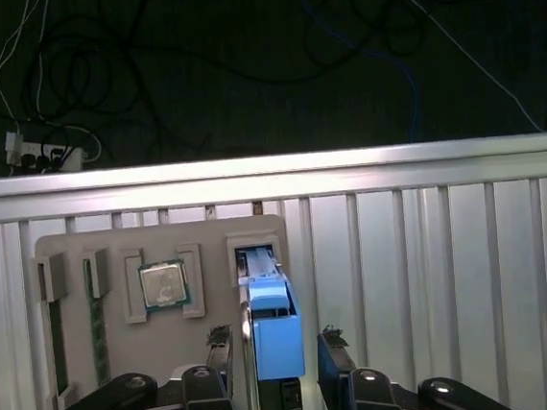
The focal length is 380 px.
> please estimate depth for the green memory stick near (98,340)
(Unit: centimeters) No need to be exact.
30 cm.
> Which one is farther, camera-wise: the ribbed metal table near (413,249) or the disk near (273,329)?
The ribbed metal table.
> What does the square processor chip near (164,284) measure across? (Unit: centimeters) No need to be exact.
4 cm.
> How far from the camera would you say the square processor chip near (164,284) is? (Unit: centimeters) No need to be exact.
30 cm.
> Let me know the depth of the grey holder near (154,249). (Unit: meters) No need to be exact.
0.31 m.
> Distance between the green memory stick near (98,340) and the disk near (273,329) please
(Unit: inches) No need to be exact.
8 in.
